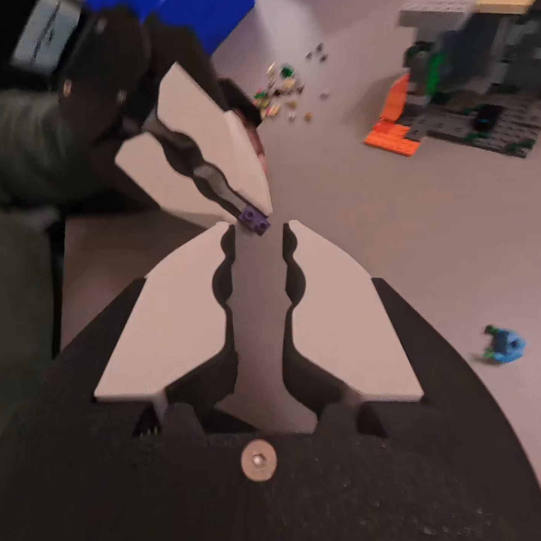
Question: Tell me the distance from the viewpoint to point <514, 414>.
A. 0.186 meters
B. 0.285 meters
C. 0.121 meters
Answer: A

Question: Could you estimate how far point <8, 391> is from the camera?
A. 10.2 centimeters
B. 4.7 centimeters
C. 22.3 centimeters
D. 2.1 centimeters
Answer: C

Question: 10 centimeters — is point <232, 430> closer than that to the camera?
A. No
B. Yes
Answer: A

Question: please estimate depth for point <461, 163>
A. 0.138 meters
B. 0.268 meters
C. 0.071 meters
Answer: B

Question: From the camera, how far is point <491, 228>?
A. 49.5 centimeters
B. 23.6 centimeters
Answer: B

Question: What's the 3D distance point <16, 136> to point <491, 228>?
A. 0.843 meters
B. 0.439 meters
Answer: B

